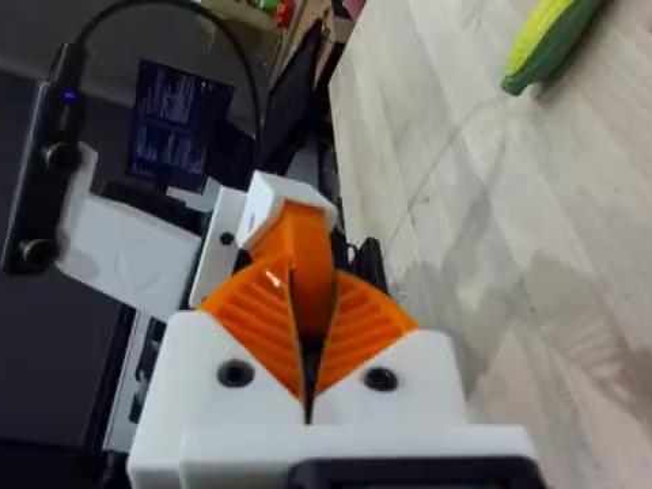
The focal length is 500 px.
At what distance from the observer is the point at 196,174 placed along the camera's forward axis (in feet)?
7.121

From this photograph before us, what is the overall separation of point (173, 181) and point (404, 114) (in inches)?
71.10

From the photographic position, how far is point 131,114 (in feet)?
10.417

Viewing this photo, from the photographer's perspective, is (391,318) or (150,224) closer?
(391,318)

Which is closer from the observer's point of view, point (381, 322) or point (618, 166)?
point (381, 322)

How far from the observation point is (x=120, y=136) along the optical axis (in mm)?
2985

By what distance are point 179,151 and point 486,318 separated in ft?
6.494

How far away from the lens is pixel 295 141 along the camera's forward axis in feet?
3.517

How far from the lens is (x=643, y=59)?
28.0 cm

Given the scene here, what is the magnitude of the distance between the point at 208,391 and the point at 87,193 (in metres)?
0.223

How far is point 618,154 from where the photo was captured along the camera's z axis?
0.919ft

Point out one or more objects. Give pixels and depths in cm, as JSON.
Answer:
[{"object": "yellow-green toy corn cob", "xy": [553, 38], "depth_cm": 31.6}]

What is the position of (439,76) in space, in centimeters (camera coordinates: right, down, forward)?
(11.2, -16.7, 49.9)

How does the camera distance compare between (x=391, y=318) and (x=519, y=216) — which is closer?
(x=391, y=318)

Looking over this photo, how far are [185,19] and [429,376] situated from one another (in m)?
3.511

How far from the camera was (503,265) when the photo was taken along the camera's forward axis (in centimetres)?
34.4

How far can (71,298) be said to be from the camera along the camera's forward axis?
2.185 m

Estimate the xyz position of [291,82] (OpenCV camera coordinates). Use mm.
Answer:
(-82, -380, 1153)
